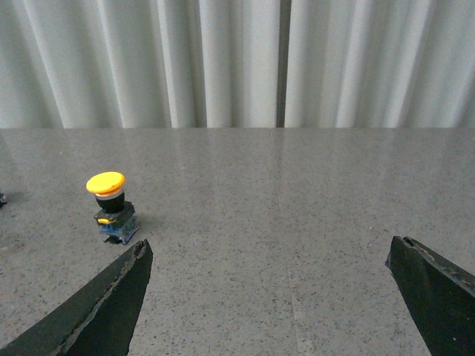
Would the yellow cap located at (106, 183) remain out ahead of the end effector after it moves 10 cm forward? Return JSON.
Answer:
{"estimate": true}
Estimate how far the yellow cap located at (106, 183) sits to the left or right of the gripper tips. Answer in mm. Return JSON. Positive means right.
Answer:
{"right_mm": -146}
